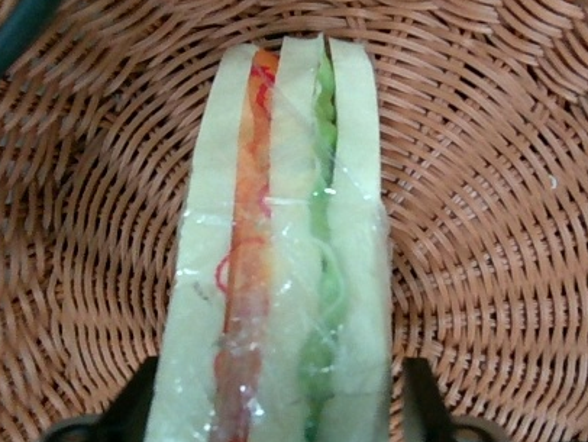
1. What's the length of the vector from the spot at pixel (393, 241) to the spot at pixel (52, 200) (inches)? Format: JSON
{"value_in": 5.0}
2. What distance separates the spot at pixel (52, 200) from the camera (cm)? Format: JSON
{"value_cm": 21.5}
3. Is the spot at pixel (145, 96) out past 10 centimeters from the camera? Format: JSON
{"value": true}
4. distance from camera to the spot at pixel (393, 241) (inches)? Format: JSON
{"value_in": 7.6}
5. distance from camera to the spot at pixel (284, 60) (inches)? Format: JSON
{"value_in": 6.4}
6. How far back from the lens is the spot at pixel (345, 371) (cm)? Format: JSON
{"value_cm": 12.6}
